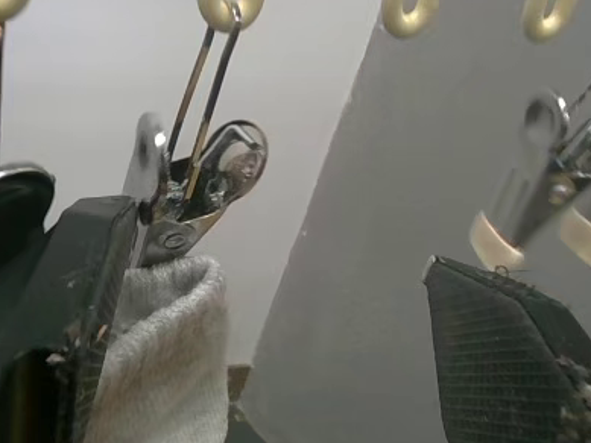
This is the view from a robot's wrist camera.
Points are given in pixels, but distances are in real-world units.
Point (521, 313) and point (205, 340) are 6.0 centimetres apart.
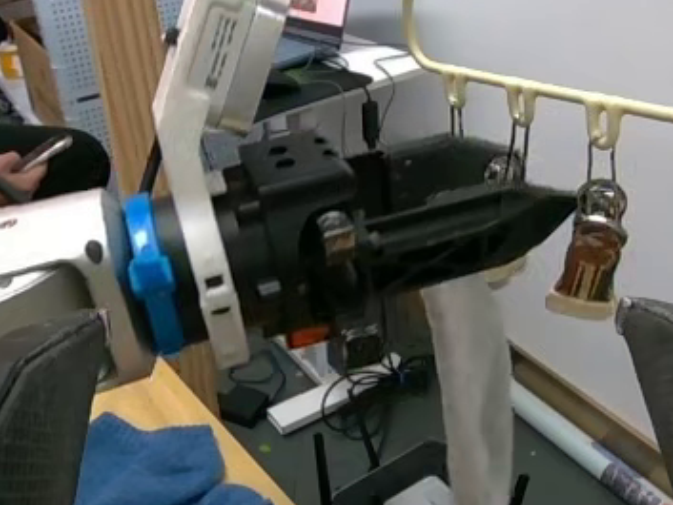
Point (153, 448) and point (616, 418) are 95.5 centimetres apart.
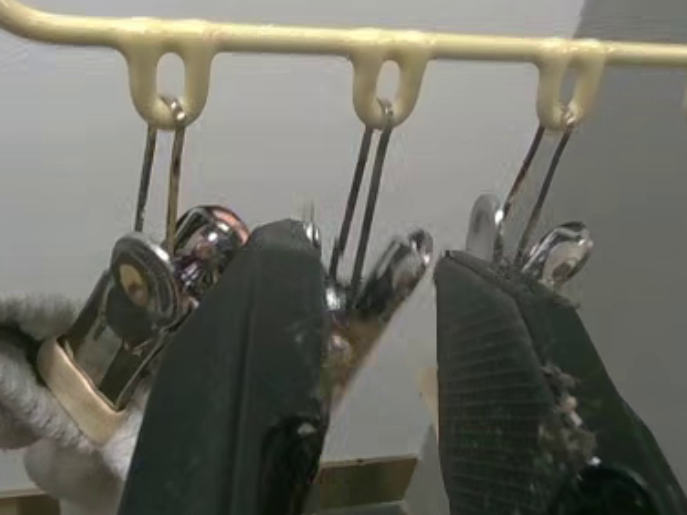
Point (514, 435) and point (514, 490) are 0.5 centimetres apart.
